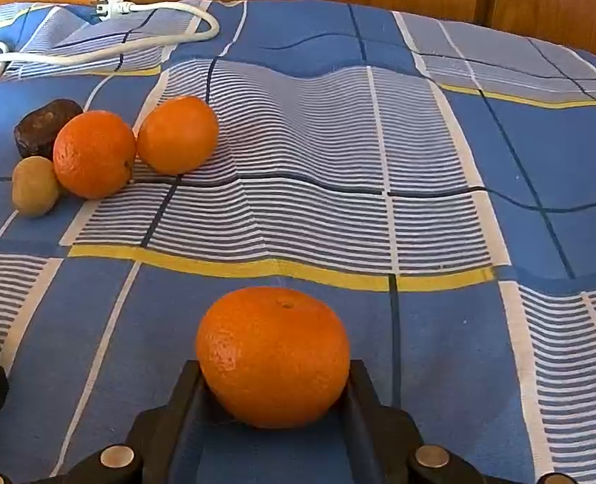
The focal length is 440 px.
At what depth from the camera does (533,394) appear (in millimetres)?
113

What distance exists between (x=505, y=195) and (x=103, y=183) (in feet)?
0.570

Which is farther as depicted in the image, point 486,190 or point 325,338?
point 486,190

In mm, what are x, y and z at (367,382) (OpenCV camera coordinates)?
(18, 35, 105)

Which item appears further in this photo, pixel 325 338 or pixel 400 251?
pixel 400 251

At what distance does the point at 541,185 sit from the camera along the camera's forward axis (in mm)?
188

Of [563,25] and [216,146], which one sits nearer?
[216,146]

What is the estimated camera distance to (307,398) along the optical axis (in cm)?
9.8

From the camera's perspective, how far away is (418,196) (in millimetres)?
176

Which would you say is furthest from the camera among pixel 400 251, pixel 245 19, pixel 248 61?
pixel 245 19

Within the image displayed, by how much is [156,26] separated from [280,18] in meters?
0.098

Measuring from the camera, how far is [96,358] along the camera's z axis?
0.123 metres

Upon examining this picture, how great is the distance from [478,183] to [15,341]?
19.5cm

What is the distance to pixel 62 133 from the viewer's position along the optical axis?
0.164m

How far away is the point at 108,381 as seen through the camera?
11.8 centimetres

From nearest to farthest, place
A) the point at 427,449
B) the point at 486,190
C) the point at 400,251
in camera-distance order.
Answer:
1. the point at 427,449
2. the point at 400,251
3. the point at 486,190

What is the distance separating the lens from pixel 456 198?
17.4 cm

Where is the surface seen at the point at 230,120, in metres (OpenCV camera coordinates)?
(-0.034, -0.062, 0.216)

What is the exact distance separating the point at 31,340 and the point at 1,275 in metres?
0.039

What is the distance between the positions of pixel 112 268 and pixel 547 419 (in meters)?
0.154

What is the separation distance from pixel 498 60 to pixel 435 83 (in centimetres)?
9.2

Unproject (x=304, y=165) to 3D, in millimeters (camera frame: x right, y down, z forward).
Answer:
(3, -34, 191)

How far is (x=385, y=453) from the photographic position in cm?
7.9
